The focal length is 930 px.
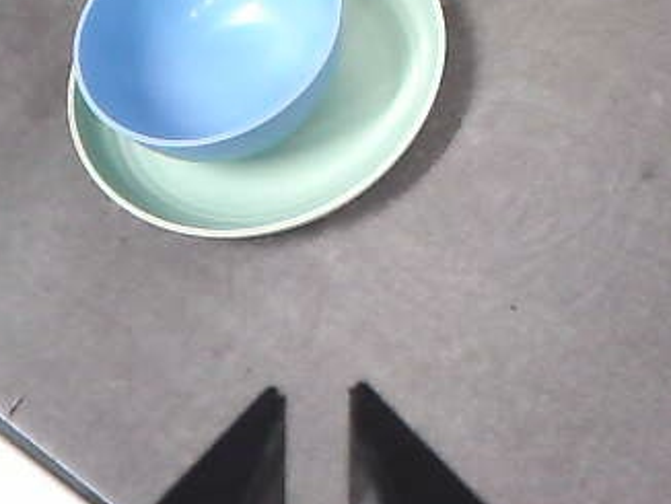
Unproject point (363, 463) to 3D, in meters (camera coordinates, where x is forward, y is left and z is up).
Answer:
(0.105, -0.003, -0.023)

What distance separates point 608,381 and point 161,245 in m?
0.218

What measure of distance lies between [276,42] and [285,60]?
0.042 feet

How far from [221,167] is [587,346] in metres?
0.195

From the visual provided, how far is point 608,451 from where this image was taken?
1.258ft

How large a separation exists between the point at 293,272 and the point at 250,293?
0.075ft

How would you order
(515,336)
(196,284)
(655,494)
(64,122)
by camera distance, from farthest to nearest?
(64,122) > (196,284) > (515,336) > (655,494)

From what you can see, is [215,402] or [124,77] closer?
[215,402]

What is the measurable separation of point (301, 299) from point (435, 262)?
64mm

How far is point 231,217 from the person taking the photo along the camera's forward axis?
0.445 metres

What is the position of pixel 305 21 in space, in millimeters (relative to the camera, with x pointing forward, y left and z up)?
(466, 15, 118)

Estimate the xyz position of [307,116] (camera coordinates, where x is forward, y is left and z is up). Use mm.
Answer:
(437, 13, 65)

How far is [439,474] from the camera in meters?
0.098

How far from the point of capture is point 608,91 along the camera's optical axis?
44.3 centimetres

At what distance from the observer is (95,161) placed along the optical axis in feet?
1.524

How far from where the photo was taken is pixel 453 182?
17.35 inches

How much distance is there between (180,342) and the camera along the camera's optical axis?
439 mm

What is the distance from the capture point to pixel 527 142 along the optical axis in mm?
441

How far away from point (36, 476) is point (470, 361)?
20.3 cm

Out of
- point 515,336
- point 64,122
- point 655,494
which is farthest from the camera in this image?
point 64,122

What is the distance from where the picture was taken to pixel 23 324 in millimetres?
459

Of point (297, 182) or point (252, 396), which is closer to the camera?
point (252, 396)

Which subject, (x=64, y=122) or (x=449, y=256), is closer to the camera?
(x=449, y=256)
